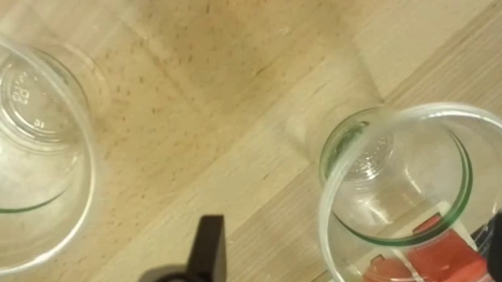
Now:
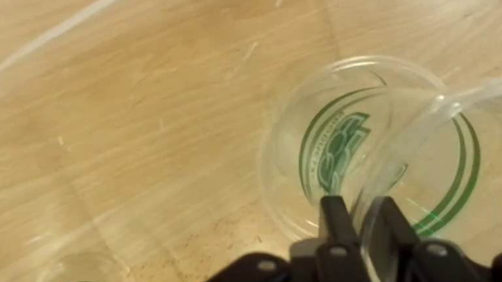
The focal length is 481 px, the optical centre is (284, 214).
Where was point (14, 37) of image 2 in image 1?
out of view
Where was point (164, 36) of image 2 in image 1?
out of view
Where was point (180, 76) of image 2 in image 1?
out of view
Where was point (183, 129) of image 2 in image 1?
out of view
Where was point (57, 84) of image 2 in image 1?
out of view
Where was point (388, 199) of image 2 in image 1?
moved
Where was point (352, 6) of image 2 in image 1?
out of view
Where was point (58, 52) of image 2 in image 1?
out of view
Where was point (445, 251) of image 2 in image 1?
on the gripper
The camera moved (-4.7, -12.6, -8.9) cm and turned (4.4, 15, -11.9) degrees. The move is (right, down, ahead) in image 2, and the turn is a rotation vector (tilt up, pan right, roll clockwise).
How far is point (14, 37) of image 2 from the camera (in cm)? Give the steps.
Match in image 1: out of view, so can't triangulate
Depth ≈ 24.8 cm
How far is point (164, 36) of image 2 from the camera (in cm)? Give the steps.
Match in image 1: out of view, so can't triangulate
Depth ≈ 26.9 cm
